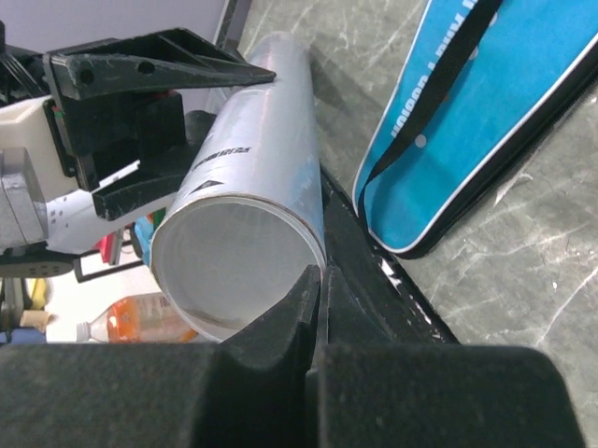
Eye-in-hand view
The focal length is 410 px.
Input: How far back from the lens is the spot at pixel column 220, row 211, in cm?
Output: Roughly 15.6cm
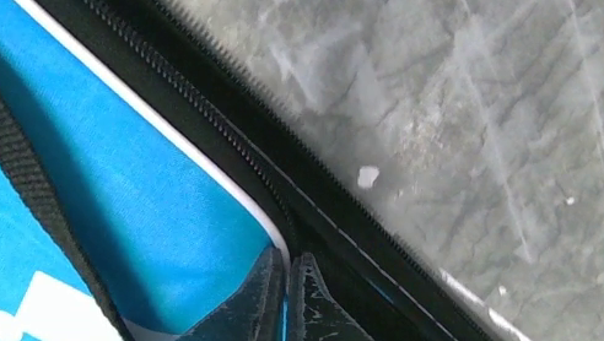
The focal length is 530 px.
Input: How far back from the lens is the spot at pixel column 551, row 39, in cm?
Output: Roughly 13.5cm
